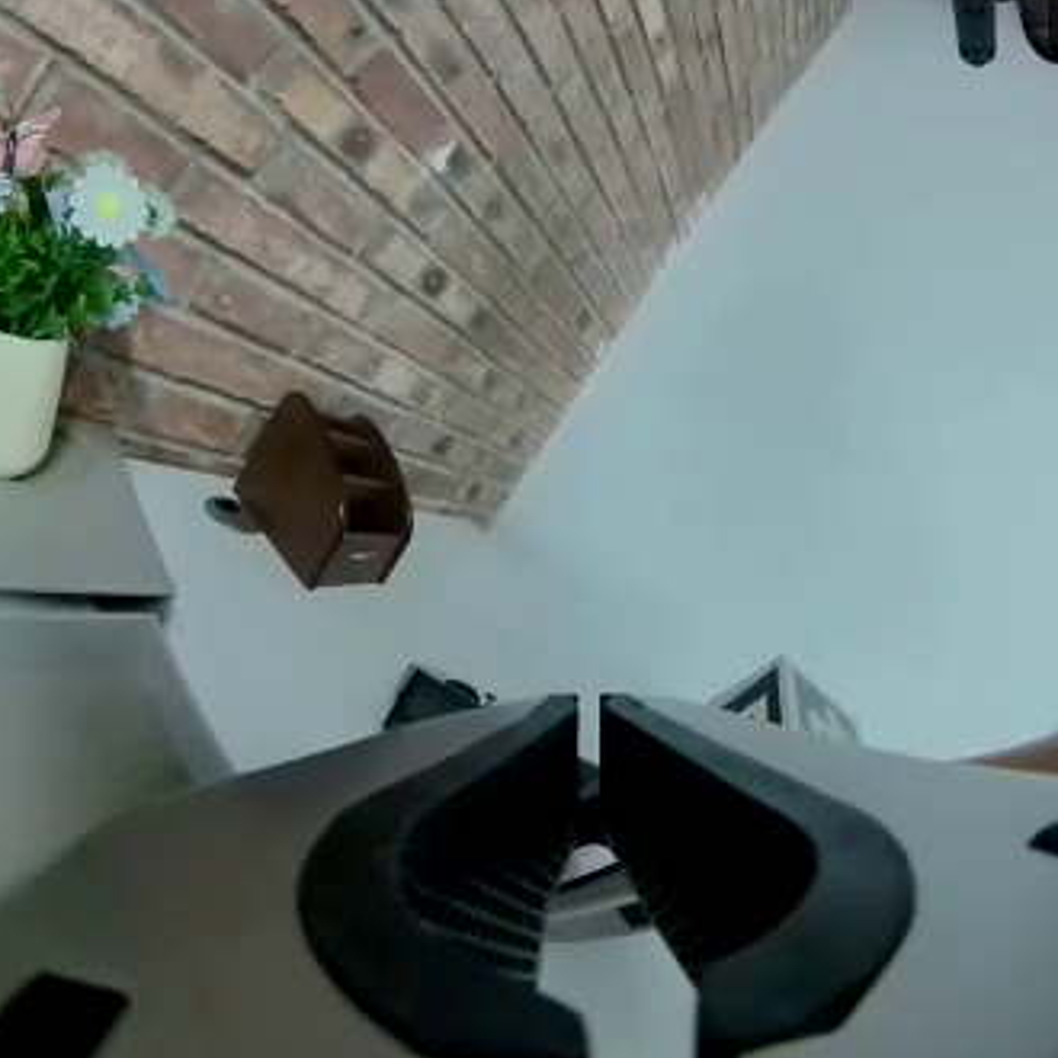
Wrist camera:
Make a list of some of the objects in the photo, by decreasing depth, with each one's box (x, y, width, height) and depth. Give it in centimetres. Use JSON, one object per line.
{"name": "brown wooden box", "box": [234, 391, 180, 199], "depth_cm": 38.0}
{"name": "small black object", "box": [385, 664, 109, 67], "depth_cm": 31.4}

